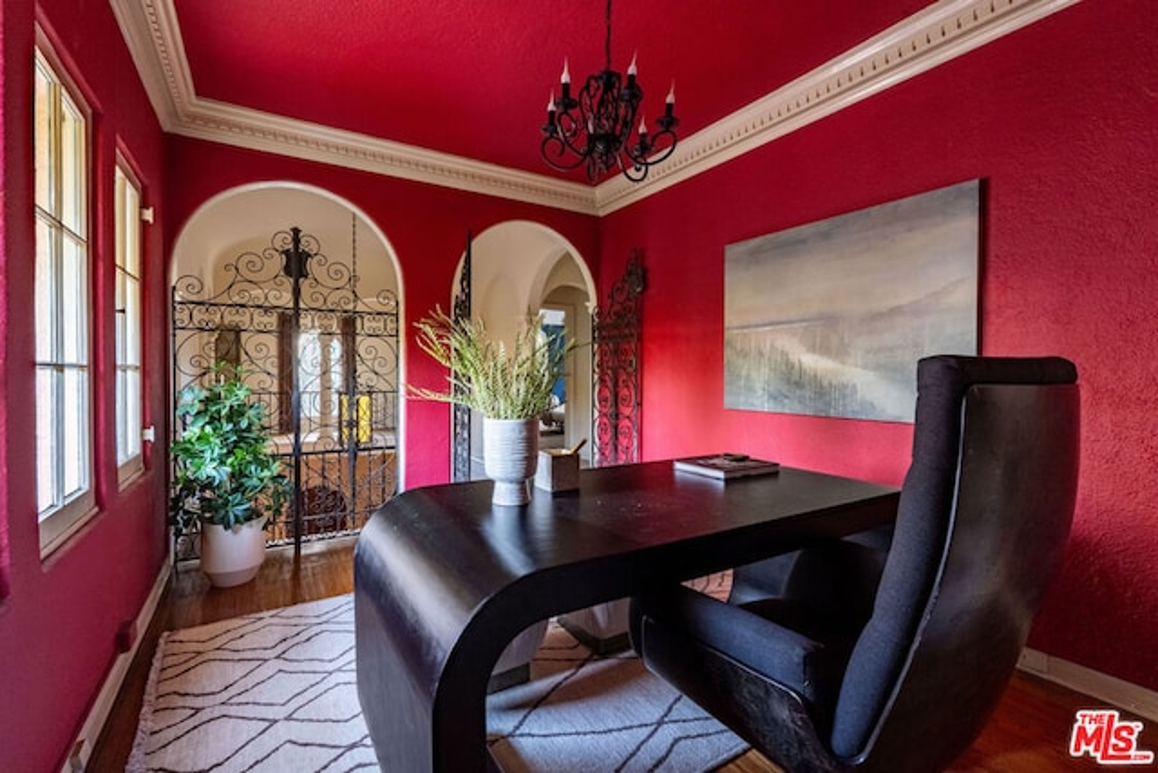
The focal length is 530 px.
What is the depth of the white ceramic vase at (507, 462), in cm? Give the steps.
Edges: (510, 419), (510, 506)
Actual span ≈ 24.0 cm
Span in the image = 506 − 419 = 87 px
Distance from the camera = focal length × actual span / span in the image = 530 × 24.0 / 87 = 146.2 cm
